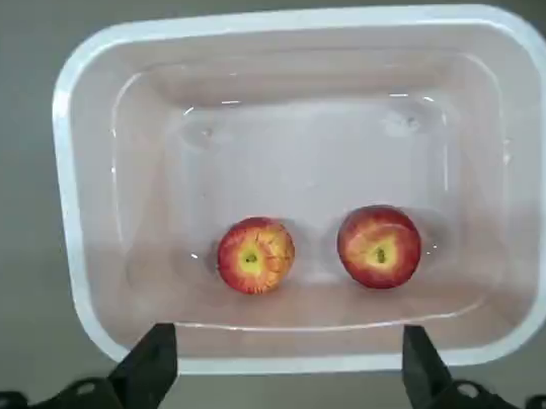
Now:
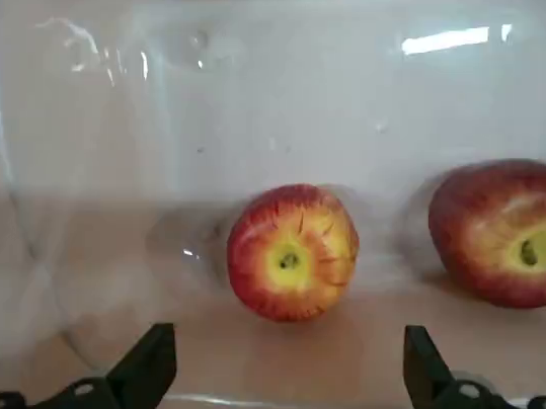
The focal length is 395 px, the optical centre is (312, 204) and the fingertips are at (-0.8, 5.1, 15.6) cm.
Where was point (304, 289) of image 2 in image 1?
[259, 274]
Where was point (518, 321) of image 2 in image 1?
[382, 297]
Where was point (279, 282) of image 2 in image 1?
[245, 270]
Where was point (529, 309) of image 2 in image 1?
[385, 289]
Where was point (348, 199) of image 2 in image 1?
[291, 227]
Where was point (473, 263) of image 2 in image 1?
[350, 262]
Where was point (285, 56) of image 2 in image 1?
[257, 143]
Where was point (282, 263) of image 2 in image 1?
[247, 259]
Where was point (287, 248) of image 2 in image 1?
[249, 251]
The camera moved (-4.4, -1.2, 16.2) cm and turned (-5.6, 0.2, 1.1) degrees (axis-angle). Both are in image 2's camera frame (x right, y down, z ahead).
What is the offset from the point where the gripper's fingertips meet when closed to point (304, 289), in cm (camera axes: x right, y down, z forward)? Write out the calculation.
Match in image 1: (259, 274)
Lens distortion: small
Without the rotation = (259, 274) rotated by (5.6, -0.2, -1.1) degrees = (259, 236)
Shift in y = 236 - 289 = -53 px
Pixels from centre = 236 - 204 = 32 px
Depth = (focal length * move down - pixels from centre * move ahead) / shift = (395 * (-1.2) - 32 * 16.2) / (-53) = (-474 - 518.4) / (-53) = -992.4 / (-53) = 18.7 cm
Right of the camera = (x - centre x) * depth / focal length = (304 - 312) * 18.7 / 395 = -0.4 cm
Down from the camera = (y - centre y) * depth / focal length = (289 - 204) * 18.7 / 395 = 4.0 cm
Offset = (right, down, depth) - fingertips = (-0.4, 4.0, 18.7) - (-0.8, 5.1, 15.6) = (0.4, -1.1, 3.1) cm
If I closed now, would that point be between the fingertips? no
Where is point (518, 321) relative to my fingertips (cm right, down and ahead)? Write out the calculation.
Match in image 1: (382, 297)
Lens distortion: small
Without the rotation = (382, 297) rotated by (5.6, -0.2, -1.1) degrees = (381, 256)
Shift in x = 381 - 518 = -137 px
Pixels from centre = 381 - 312 = 69 px
Depth = (focal length * move right - pixels from centre * move ahead) / shift = (395 * (-4.4) - 69 * 16.2) / (-137) = (-1738 - 1117.8) / (-137) = -2855.8 / (-137) = 20.8 cm
Right of the camera = (x - centre x) * depth / focal length = (518 - 312) * 20.8 / 395 = 10.8 cm
Down from the camera = (y - centre y) * depth / focal length = (321 - 204) * 20.8 / 395 = 6.2 cm
Offset = (right, down, depth) - fingertips = (10.8, 6.2, 20.8) - (-0.8, 5.1, 15.6) = (11.6, 1.1, 5.2) cm
If I closed now, would that point be between the fingertips? no
